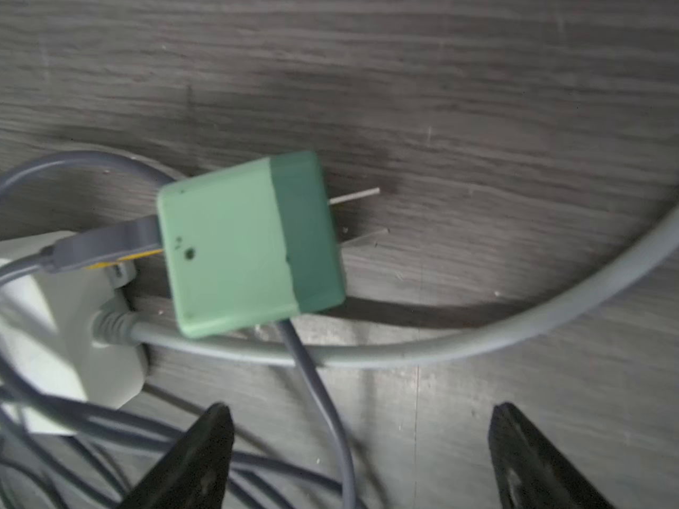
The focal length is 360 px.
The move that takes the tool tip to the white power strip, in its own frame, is one hundred twenty-one millimetres left, zero millimetres up and thirty-eight millimetres forward.
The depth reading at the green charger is ninety-eight millimetres.
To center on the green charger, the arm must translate left.
